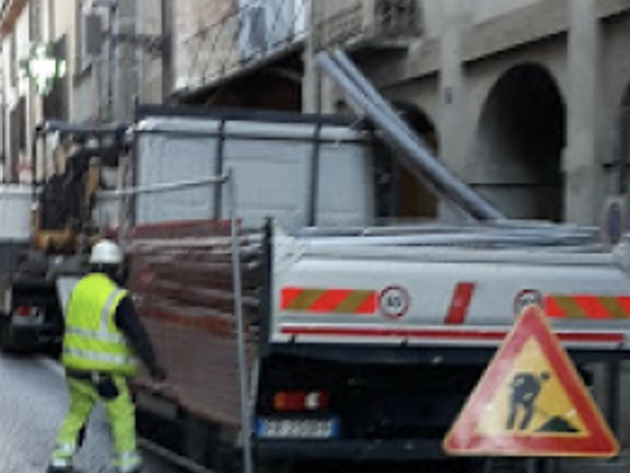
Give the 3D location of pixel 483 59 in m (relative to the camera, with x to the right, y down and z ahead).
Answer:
(1.51, -1.58, 12.52)

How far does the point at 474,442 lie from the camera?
21.4 feet

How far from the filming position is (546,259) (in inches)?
318

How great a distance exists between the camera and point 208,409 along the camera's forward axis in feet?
28.8

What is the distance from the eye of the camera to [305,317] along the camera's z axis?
7644mm

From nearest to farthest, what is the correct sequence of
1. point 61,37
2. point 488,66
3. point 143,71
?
point 488,66
point 143,71
point 61,37

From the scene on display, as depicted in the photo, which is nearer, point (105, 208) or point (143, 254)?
point (143, 254)

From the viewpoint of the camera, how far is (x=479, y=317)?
26.1 ft

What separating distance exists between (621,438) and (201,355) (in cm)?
344

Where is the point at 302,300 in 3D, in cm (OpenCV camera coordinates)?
(-7, 35, 762)

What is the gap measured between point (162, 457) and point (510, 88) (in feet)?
15.4

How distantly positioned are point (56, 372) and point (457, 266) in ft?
34.6

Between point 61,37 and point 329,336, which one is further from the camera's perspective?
point 61,37

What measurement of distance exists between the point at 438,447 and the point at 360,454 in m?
0.48

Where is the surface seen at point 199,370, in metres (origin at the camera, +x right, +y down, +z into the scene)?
(-0.75, 0.86, 9.01)

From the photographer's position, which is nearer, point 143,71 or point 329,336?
point 329,336

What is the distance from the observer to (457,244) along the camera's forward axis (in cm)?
834

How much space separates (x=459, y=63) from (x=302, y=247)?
5746mm

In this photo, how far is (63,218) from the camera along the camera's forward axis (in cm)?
1538

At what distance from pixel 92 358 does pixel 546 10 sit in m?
4.74

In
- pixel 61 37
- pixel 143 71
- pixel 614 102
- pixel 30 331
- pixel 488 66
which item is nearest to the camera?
pixel 614 102

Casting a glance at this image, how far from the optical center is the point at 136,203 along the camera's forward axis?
11.6 m

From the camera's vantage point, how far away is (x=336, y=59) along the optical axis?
13284 millimetres
